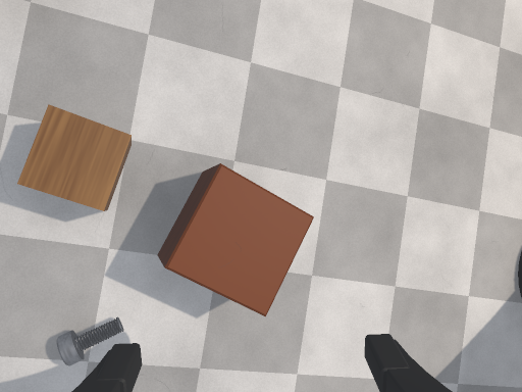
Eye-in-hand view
Query: Shift needed to aim at the block at <235, 239>, excluding any forward motion in centimetres? Return JSON. Use signs: + is right and up.
Result: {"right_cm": -0.7, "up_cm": 0.4}
Query: How far is the bolt displaced sideways from the gripper fingers in centimetres? Return JSON. Positive means right.
Result: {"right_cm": -8.2}
Query: Check the distance from my fingertips to the block at <75, 158>. Give it in centimetres. Return JSON.
Result: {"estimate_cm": 11.8}
Query: Tell me whether the surface at <486, 191> is left or right of the end effector. Return JSON.
Result: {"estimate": "right"}
Query: Where does the surface at <472, 63> lie vertically with respect to the gripper's line of approach, according to the wrist camera in centimetres? Return JSON. Count up as positive.
Result: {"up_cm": 8.3}
Query: How far left or right should I steer the arm to line up with the surface at <340, 247> in centimetres? Return JSON. Positive means right.
Result: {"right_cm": 5.4}
